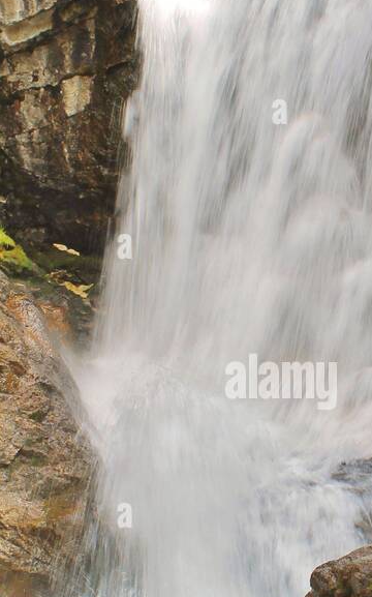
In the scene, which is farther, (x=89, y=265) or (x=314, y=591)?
(x=89, y=265)

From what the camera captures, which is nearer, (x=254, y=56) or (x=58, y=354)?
(x=58, y=354)

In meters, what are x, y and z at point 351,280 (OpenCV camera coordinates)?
(2.17, -0.23, 12.31)

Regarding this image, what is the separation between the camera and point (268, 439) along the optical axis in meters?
10.7

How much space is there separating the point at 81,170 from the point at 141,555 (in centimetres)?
637

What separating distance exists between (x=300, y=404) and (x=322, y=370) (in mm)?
571

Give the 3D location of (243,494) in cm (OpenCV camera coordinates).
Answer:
(57, 198, 938)

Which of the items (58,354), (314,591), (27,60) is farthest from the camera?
(27,60)

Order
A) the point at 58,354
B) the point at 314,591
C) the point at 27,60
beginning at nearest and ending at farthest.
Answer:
the point at 314,591, the point at 58,354, the point at 27,60

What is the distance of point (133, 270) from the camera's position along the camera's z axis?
1356 centimetres

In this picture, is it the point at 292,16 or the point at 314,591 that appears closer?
the point at 314,591

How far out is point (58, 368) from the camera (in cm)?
994

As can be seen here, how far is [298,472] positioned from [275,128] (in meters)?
5.92

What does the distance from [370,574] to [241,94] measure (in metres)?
9.59

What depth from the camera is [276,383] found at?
11.9 metres

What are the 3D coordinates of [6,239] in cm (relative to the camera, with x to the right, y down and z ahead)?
(-235, -74, 1298)

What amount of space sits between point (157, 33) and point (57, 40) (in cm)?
183

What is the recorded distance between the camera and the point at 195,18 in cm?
1479

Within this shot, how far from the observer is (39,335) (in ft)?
33.2

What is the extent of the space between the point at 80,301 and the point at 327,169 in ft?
12.7

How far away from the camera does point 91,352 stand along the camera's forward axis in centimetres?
1255

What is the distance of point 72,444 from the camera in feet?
29.6

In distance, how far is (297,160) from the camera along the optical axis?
1353cm
